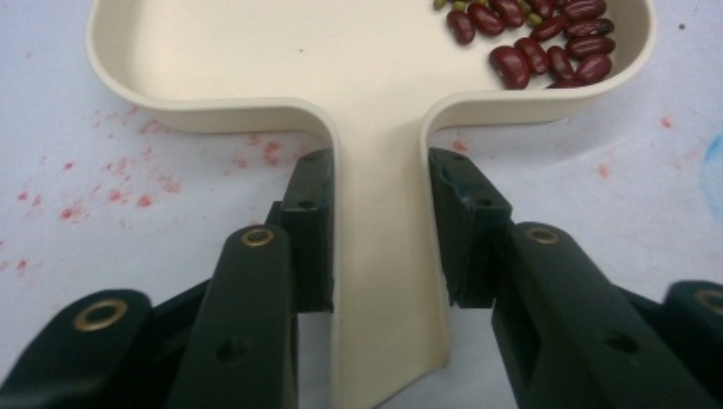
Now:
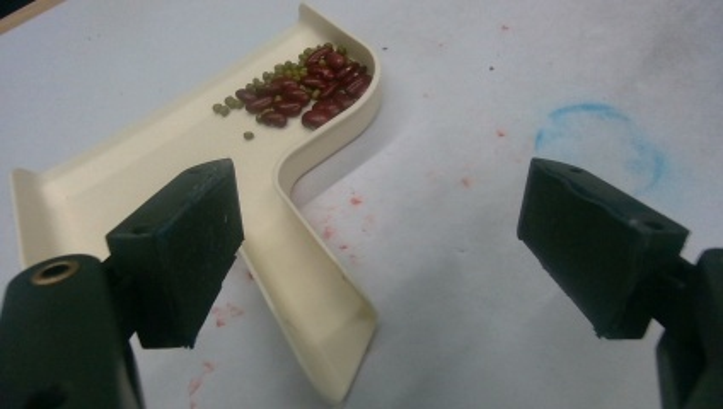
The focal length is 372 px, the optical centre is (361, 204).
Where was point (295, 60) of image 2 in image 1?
out of view
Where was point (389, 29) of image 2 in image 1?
out of view
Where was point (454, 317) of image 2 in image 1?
hidden
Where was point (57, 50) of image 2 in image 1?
out of view
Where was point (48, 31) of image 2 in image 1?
out of view
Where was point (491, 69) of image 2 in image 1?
[681, 28]
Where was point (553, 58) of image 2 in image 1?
out of view
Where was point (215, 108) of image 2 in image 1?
out of view
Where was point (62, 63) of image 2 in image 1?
out of view
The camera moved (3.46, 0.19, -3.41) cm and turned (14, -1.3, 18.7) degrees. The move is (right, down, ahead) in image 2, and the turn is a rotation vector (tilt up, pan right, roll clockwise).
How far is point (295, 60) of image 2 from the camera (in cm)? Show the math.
In image 1: out of view, so can't triangulate
Depth by eye ≈ 21.3 cm
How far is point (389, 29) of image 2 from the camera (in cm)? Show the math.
In image 1: out of view, so can't triangulate
Depth by eye ≈ 21.3 cm
